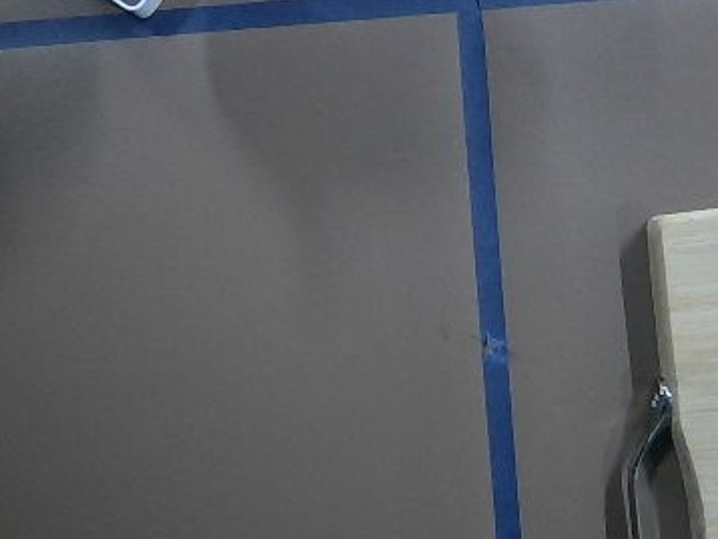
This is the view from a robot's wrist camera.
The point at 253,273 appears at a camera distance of 36.1 cm.
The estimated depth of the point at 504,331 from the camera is 35.7 cm.
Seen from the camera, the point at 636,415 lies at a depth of 35.6 cm.
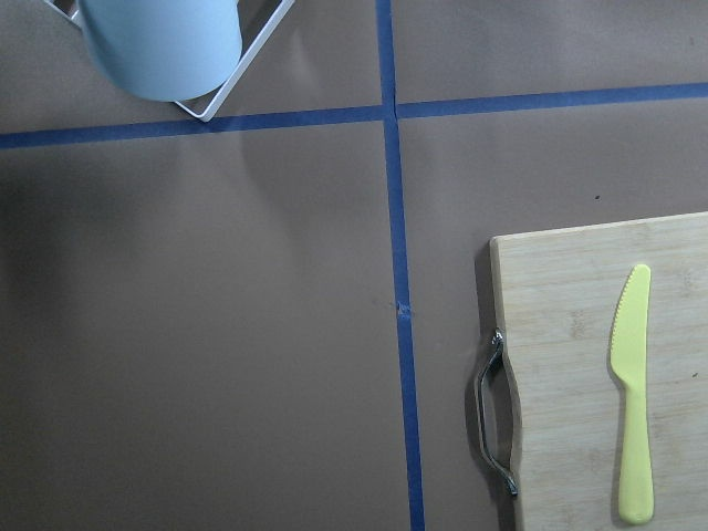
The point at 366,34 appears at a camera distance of 34.2 cm.
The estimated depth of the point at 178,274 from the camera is 34.9 cm.
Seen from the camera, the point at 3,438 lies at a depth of 35.2 cm.
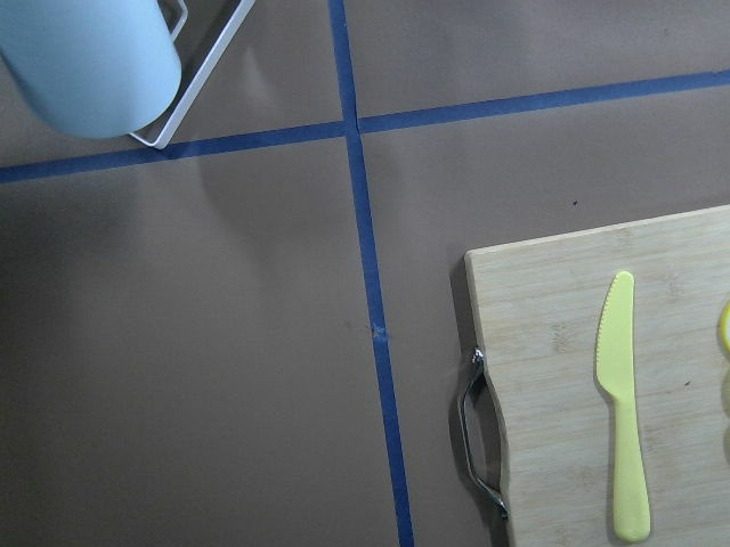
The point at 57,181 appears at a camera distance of 34.2 cm.
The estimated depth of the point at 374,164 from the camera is 34.2 cm.
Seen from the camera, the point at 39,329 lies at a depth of 34.7 cm.
